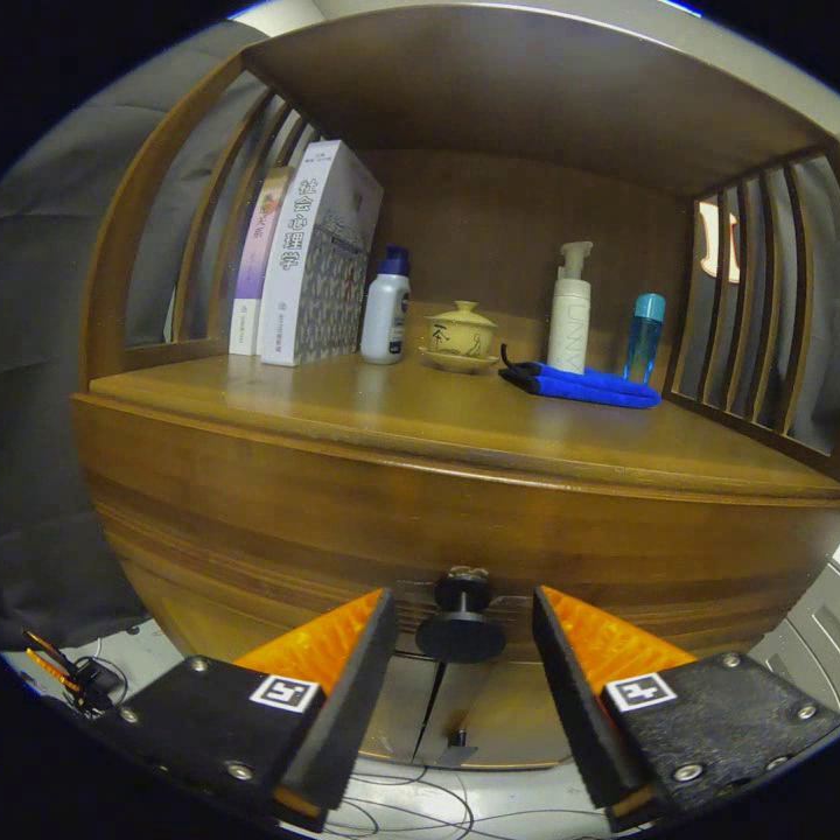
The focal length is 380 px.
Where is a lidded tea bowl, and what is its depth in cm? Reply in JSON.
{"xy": [460, 336], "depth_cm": 36.5}
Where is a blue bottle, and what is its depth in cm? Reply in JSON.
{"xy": [643, 336], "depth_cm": 38.1}
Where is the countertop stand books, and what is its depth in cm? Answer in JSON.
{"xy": [307, 261], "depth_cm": 26.4}
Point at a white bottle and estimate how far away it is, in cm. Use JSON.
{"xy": [386, 305], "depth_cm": 34.4}
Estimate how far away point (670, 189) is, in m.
0.375
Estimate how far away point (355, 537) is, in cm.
15.4
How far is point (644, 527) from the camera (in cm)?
15.2
